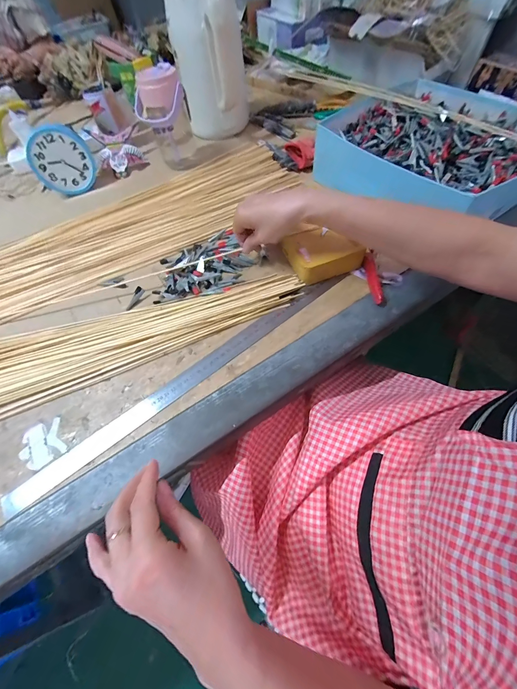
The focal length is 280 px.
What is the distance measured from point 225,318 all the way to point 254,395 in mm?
129

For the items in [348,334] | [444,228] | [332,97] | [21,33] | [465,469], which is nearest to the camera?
[465,469]

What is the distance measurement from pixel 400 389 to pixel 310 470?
0.192m

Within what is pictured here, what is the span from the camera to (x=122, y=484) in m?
0.312

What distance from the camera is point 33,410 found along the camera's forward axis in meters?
0.368

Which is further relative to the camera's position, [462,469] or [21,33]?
[21,33]

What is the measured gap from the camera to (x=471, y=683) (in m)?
0.161

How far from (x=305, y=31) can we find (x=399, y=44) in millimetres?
412

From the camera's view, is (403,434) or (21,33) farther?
(21,33)

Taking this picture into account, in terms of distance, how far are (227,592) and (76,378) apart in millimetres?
324

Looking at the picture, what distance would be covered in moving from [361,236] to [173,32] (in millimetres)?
596

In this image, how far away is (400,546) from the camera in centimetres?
27.8

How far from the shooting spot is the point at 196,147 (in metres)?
0.658

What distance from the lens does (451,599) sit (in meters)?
0.197

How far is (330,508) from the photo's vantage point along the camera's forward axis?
36.1 cm

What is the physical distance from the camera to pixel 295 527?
367 millimetres

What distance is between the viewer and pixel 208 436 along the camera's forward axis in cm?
33.2

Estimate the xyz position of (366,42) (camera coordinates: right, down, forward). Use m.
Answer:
(0.255, -0.712, 0.657)

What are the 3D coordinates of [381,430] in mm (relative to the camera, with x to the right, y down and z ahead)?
(150, 106, 340)

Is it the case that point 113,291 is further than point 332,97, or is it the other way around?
point 332,97

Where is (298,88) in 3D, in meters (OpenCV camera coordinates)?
(0.109, -0.693, 0.754)

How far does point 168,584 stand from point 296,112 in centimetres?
93.8

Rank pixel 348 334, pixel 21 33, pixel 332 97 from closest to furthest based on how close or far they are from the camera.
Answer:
pixel 348 334 < pixel 332 97 < pixel 21 33
